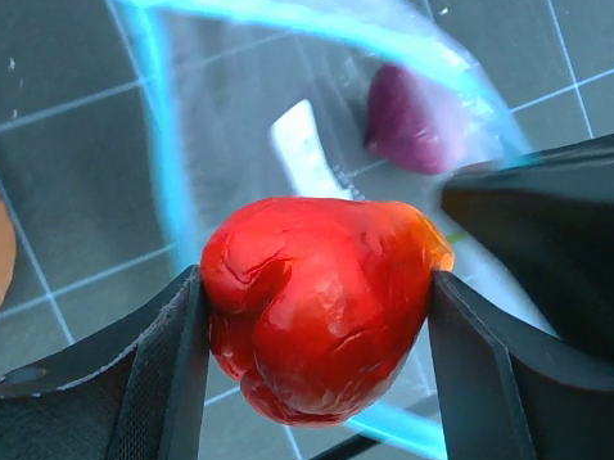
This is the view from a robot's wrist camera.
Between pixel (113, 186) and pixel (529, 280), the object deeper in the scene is pixel (113, 186).
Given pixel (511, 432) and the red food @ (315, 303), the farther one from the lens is the red food @ (315, 303).
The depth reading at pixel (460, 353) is 110 mm.
